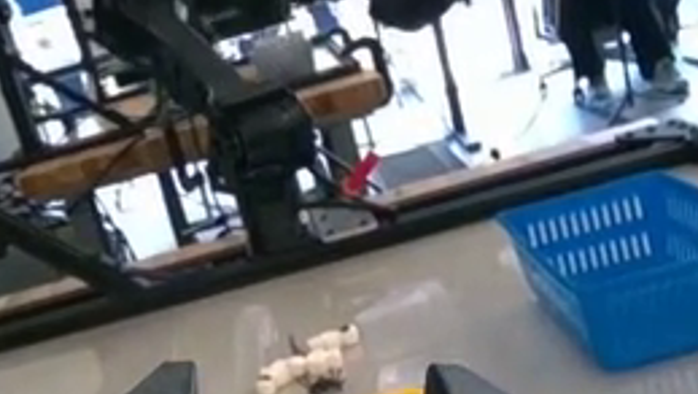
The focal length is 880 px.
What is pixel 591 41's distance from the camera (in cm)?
354.3

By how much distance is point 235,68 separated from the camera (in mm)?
756

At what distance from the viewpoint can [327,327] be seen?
0.617 metres

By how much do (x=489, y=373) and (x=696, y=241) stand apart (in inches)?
6.40

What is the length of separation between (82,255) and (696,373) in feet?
1.708

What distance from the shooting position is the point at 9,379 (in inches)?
26.31

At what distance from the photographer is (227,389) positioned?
0.556m

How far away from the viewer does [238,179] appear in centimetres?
74.2

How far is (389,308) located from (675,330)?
207mm

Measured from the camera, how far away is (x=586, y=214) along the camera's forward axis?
600 mm

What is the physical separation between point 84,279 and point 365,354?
325 mm

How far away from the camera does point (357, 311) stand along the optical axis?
2.069 ft

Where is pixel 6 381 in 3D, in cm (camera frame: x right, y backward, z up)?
(-27.2, -66.3, -14.6)

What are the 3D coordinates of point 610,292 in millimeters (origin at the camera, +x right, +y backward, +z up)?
(130, -458, -49)

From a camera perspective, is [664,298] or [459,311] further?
[459,311]

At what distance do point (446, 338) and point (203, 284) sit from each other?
0.909ft

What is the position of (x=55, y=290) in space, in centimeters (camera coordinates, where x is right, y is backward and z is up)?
(-28.4, -81.8, -8.9)

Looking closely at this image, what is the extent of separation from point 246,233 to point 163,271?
0.283 ft

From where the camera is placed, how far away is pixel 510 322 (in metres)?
0.552
